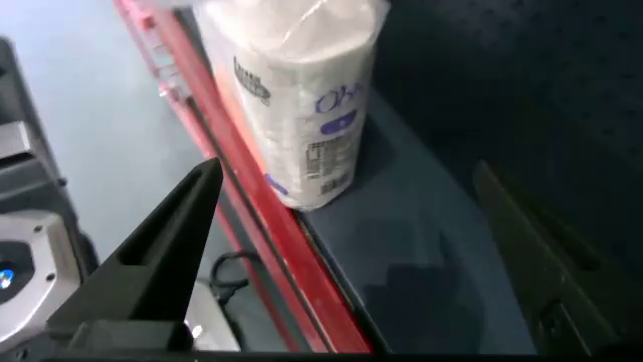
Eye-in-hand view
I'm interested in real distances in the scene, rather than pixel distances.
spatial distance the spot at (473, 109) to the spot at (612, 221): 14.8 centimeters
spatial distance the spot at (608, 171) to the spot at (370, 34): 28.3 centimeters
spatial distance the spot at (414, 33) to the spot at (450, 48): 4.5 centimeters
range to the spot at (414, 33): 38.0 centimeters
